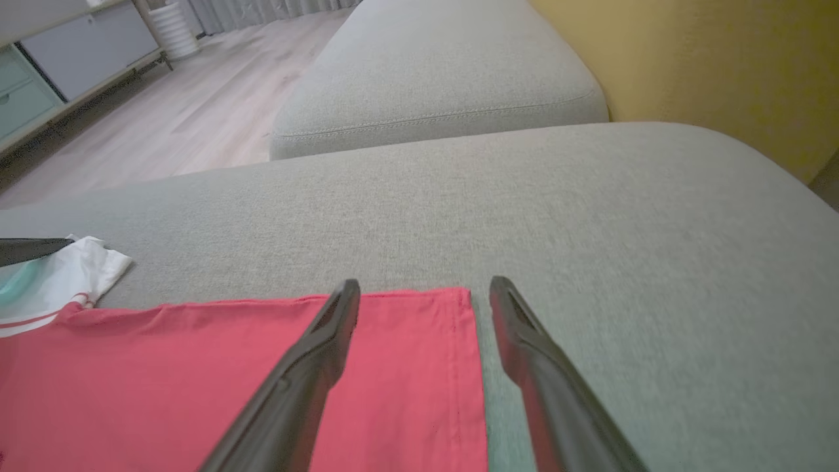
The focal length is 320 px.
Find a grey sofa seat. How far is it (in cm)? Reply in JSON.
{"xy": [432, 69], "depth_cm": 52.2}
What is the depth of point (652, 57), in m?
0.40
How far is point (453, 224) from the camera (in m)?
0.24
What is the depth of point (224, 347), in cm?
19.5
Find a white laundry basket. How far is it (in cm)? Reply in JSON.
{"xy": [167, 17], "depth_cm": 239.7}
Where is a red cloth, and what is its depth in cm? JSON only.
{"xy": [129, 384], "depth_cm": 18.9}
